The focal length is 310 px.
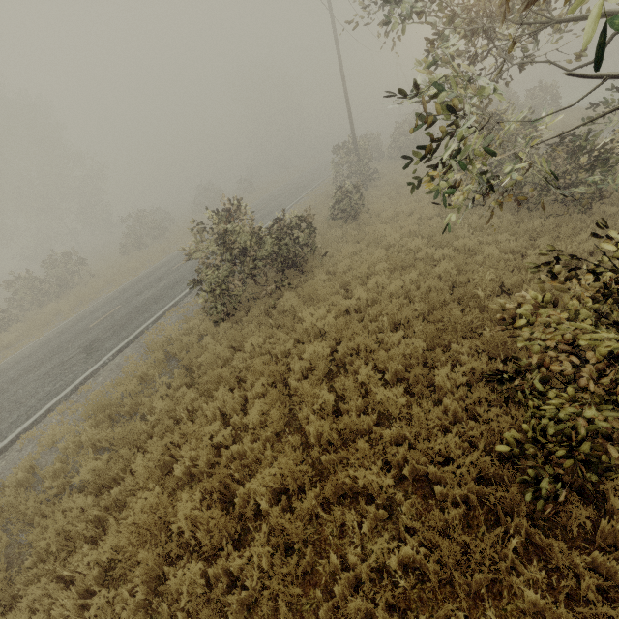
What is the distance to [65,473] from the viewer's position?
21.9 ft

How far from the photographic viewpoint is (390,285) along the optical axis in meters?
8.72

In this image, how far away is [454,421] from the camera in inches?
203

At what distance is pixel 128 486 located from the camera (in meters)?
5.89

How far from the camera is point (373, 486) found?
14.2ft

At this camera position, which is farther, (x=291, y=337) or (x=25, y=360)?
(x=25, y=360)

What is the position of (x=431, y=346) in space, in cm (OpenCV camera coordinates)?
(260, 79, 658)

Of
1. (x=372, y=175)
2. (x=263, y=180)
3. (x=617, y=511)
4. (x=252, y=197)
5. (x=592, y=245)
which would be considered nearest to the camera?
(x=617, y=511)

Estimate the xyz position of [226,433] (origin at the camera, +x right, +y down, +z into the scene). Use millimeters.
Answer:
(-1605, 2413, 6008)

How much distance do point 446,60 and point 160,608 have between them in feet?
32.7

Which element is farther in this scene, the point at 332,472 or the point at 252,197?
the point at 252,197

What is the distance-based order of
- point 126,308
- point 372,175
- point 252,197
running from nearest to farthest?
point 126,308 → point 372,175 → point 252,197

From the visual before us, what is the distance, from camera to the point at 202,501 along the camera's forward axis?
4953 millimetres

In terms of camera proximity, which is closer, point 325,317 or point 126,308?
point 325,317

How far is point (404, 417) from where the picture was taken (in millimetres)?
5105

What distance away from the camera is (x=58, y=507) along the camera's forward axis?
5.81 metres

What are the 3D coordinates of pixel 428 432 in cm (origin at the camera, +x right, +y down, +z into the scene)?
(190, 196, 491)

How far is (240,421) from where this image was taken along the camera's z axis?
6.46m

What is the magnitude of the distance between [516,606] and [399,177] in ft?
72.9

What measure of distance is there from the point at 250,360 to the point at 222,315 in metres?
2.31

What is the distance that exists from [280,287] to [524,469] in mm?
8237
